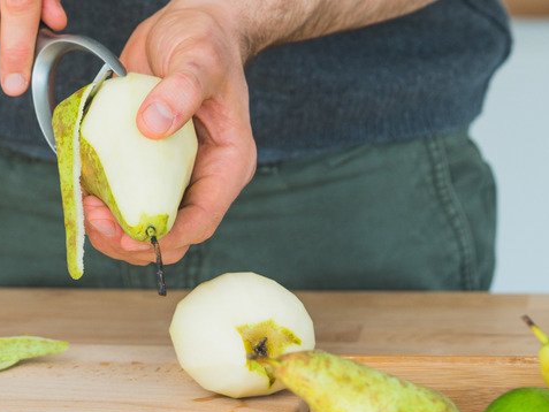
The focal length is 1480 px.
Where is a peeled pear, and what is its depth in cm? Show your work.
Pixel: (119, 162)
Endpoints: (107, 79), (130, 236)
Size in pixels = sqrt((130 - 107)^2 + (236 - 79)^2) = 159 px
Physical size ≈ 8.6 cm
Distance from the camera = focal length * physical size / size in pixels = 1480 * 8.6 / 159 = 80.1 cm
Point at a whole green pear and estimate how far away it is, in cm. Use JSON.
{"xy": [364, 396], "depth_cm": 72.0}
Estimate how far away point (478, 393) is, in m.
0.79
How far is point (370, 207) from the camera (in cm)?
111.6
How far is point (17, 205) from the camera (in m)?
1.14
